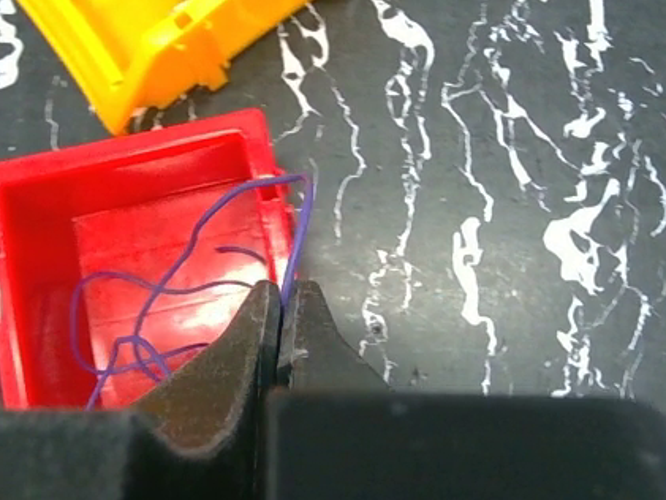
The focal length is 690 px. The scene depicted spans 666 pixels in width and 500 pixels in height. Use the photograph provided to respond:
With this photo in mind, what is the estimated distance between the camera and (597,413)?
0.112 ft

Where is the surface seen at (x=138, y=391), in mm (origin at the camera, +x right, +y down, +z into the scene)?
(-95, 69, 337)

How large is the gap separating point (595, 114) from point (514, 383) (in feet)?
0.468

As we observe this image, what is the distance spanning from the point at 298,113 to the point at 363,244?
0.250 feet

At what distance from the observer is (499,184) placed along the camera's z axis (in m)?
0.348

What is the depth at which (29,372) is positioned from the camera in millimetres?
266

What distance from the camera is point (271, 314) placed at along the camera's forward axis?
0.122 metres

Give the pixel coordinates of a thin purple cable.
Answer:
(189, 244)

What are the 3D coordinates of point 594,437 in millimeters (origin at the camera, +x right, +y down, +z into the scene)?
(12, 9, 33)

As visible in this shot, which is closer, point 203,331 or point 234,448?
point 234,448

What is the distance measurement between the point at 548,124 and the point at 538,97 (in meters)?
0.015

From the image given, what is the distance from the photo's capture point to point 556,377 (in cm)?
33.8

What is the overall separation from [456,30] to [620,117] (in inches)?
3.76

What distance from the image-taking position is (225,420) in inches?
2.94

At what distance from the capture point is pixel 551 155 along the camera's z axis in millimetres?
349

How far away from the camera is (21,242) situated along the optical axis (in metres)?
0.282

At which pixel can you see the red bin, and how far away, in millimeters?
[5, 274], 265 millimeters

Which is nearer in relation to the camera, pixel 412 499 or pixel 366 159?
pixel 412 499
